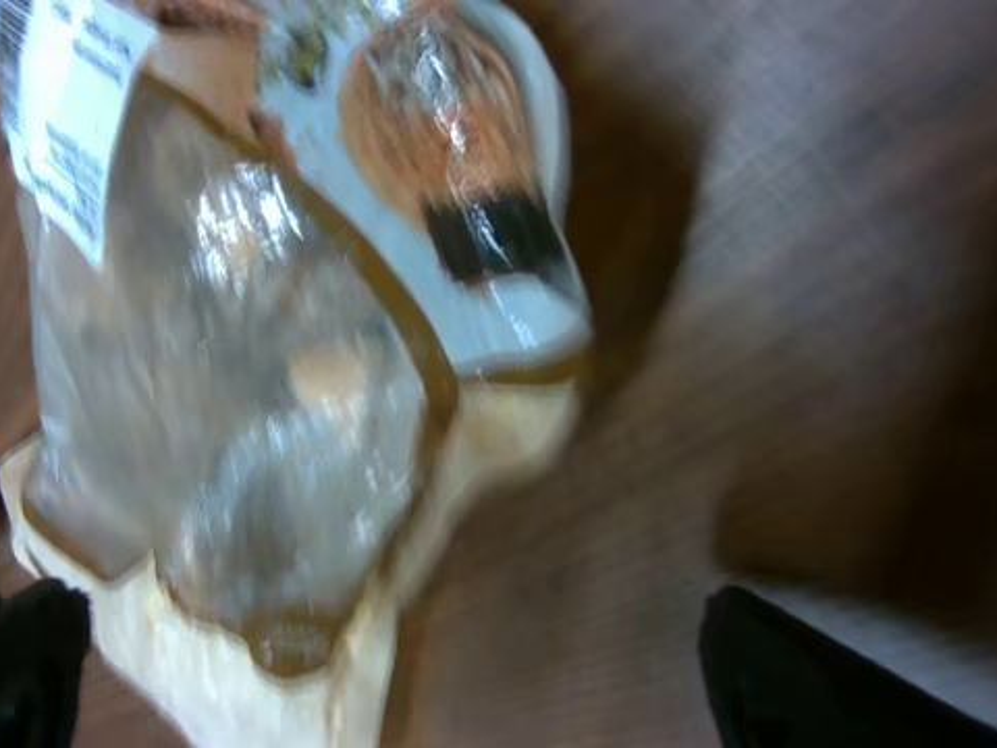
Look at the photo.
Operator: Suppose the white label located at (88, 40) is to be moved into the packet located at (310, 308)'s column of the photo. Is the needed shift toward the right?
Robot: Yes.
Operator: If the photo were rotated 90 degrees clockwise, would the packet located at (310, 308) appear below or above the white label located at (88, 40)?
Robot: Below.
